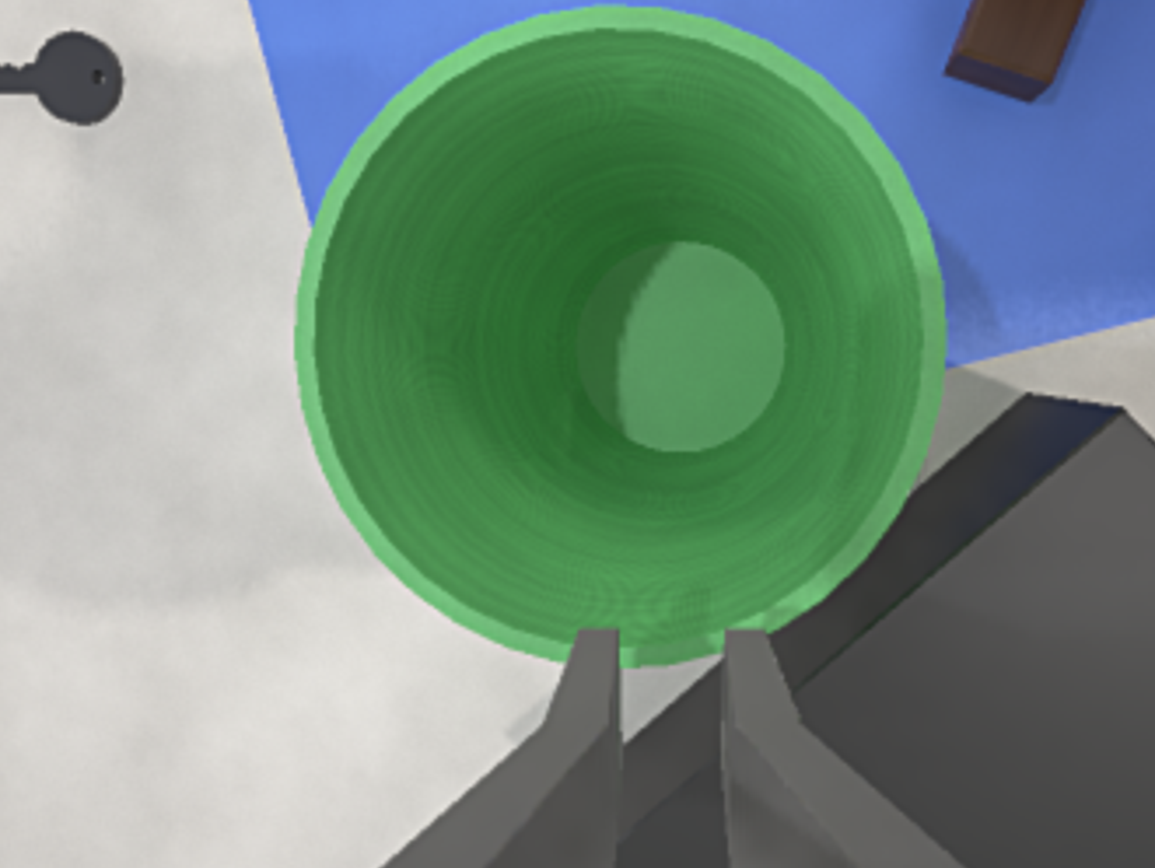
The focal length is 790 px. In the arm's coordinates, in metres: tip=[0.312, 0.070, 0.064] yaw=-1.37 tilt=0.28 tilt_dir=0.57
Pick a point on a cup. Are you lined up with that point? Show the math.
Cup: pixel (621, 334)
Where the gripper would land: (681, 656)
Gap right in the picture ≈ -0.026 m
Gap up in the picture ≈ 0.048 m
Picture right, in the arm's axes = (cos(yaw), sin(yaw)) = (cos(-1.37), sin(-1.37)) = (0.199, -0.980)
Picture up, in the arm's axes = (-sin(yaw), cos(yaw)) = (0.980, 0.199)
Move = gap right × picture right + gap up × picture up = -0.026 × (0.199, -0.980) + 0.048 × (0.980, 0.199) = (0.042, 0.035) m
Goal = tip + move = (0.312, 0.070) + (0.042, 0.035) = (0.354, 0.105) m
Distance to move = √(0.042² + 0.035²) = 0.055 m
Lined up (within 0.02 m)? 0.055 ≥ 0.02, so no
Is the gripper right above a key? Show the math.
Key: pixel (64, 78)
Where the gripper would land: (681, 656)
Gap right in the picture ≈ -0.193 m
Gap up in the picture ≈ 0.124 m
Picture right, in the arm's axes = (cos(yaw), sin(yaw)) = (cos(-1.37), sin(-1.37)) = (0.199, -0.980)
Picture up, in the arm's axes = (-sin(yaw), cos(yaw)) = (0.980, 0.199)
Move = gap right × picture right + gap up × picture up = -0.193 × (0.199, -0.980) + 0.124 × (0.980, 0.199) = (0.083, 0.214) m
Goal = tip + move = (0.312, 0.070) + (0.083, 0.214) = (0.395, 0.284) m
Distance to move = √(0.083² + 0.214²) = 0.230 m
Lined up (within 0.02 m)? 0.230 ≥ 0.02, so no
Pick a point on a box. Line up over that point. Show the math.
Box: pixel (1118, 782)
Where the gripper would land: (681, 656)
Gap right in the picture ≈ 0.086 m
Gap up in the picture ≈ -0.045 m
Picture right, in the arm's axes = (cos(yaw), sin(yaw)) = (cos(-1.37), sin(-1.37)) = (0.199, -0.980)
Picture up, in the arm's axes = (-sin(yaw), cos(yaw)) = (0.980, 0.199)
Move = gap right × picture right + gap up × picture up = 0.086 × (0.199, -0.980) + (-0.045) × (0.980, 0.199) = (-0.027, -0.093) m
Goal = tip + move = (0.312, 0.070) + (-0.027, -0.093) = (0.285, -0.023) m
Distance to move = √((-0.027)² + (-0.093)²) = 0.097 m
Already lined up (within 0.02 m)? 0.097 ≥ 0.02, so no
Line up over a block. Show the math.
Block: pixel (1020, 22)
Where the gripper would land: (681, 656)
Gap right in the picture ≈ 0.074 m
Gap up in the picture ≈ 0.122 m
Picture right, in the arm's axes = (cos(yaw), sin(yaw)) = (cos(-1.37), sin(-1.37)) = (0.199, -0.980)
Picture up, in the arm's axes = (-sin(yaw), cos(yaw)) = (0.980, 0.199)
Move = gap right × picture right + gap up × picture up = 0.074 × (0.199, -0.980) + 0.122 × (0.980, 0.199) = (0.134, -0.048) m
Goal = tip + move = (0.312, 0.070) + (0.134, -0.048) = (0.446, 0.022) m
Distance to move = √(0.134² + (-0.048)²) = 0.142 m
Already lined up (within 0.02 m)? 0.142 ≥ 0.02, so no
